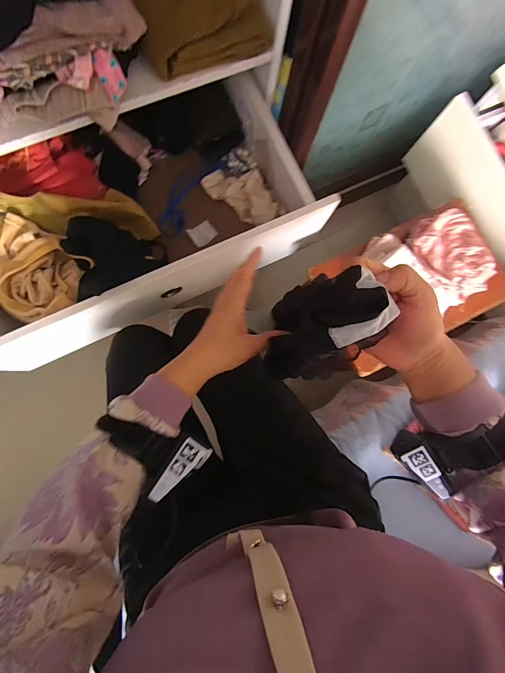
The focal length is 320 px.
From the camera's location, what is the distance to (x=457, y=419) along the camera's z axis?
303 millimetres

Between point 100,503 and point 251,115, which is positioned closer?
point 100,503

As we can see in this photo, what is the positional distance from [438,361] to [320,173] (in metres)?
0.62

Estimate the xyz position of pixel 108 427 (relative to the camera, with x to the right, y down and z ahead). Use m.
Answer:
(-0.136, 0.086, 0.305)

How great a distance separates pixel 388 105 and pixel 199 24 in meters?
0.39

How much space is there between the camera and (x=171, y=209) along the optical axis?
0.66m

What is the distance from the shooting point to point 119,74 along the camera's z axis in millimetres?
444

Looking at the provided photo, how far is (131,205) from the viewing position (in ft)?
1.96

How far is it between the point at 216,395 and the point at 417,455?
0.30 m

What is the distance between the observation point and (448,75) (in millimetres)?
651

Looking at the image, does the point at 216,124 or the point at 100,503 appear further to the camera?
the point at 216,124

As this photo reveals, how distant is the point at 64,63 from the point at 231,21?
9.43 inches

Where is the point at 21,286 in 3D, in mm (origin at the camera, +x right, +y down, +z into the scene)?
(-362, -79, 506)

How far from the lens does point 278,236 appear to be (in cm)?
56.8

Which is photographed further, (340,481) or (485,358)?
(485,358)

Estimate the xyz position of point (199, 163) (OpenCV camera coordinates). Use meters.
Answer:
(-0.109, -0.360, 0.670)

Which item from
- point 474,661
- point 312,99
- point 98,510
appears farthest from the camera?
point 312,99

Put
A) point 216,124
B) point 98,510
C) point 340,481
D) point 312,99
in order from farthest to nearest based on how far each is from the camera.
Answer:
point 216,124, point 312,99, point 340,481, point 98,510

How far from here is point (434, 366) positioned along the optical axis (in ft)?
0.98

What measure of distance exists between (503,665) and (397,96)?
801 mm

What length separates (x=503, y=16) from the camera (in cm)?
59.7

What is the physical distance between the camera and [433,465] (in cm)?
31.4

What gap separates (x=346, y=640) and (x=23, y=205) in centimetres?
66.2
